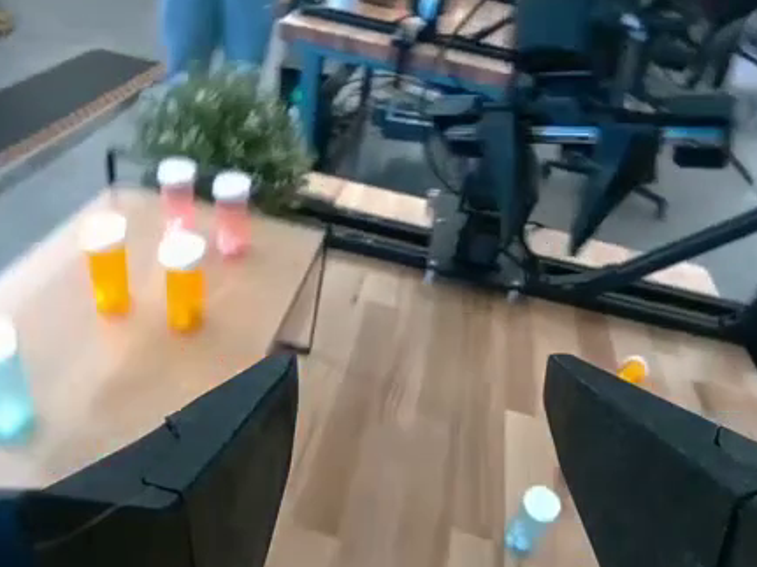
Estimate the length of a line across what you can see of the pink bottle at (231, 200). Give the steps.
Physical size ≈ 6.6 cm
Opposite edges: (231, 171), (231, 255)
Size in pixels = 255 − 171 = 84 px
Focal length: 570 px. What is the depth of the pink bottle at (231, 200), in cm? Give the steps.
Depth = focal length × physical size ÷ size in pixels = 570 × 6.6 ÷ 84 = 44.8 cm
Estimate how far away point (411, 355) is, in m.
0.608
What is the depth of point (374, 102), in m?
2.694
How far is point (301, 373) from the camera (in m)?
0.562
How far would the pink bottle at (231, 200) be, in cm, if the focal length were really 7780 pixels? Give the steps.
Depth = focal length × physical size ÷ size in pixels = 7780 × 6.6 ÷ 84 = 611.3 cm
